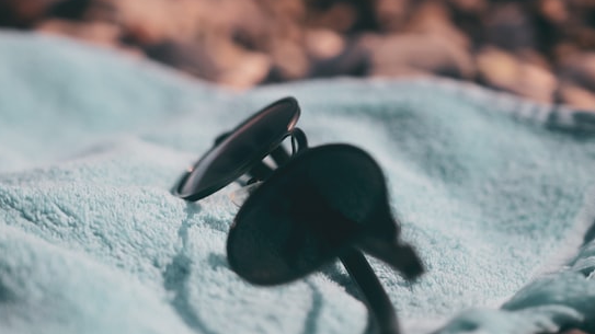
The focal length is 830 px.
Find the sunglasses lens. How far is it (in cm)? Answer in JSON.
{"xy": [309, 215], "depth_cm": 26.9}
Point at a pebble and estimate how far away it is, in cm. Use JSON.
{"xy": [420, 57], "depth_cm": 44.9}
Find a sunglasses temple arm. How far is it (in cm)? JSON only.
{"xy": [374, 300], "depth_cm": 25.7}
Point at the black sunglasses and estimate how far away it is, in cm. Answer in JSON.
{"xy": [306, 209], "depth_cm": 27.0}
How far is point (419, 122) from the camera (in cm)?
38.5
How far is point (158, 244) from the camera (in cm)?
28.8
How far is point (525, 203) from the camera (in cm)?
34.6
